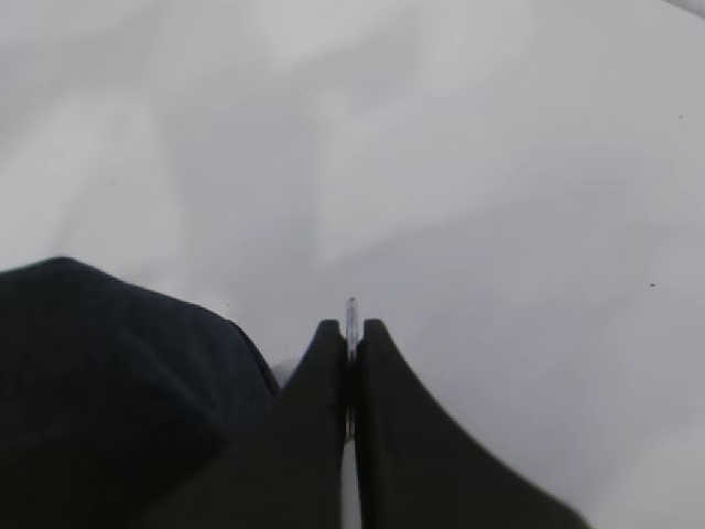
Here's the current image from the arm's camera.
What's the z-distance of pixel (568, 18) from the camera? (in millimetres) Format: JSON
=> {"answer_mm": 316}
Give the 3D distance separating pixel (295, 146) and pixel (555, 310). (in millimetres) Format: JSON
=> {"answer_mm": 183}
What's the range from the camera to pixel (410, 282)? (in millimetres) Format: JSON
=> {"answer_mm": 270}
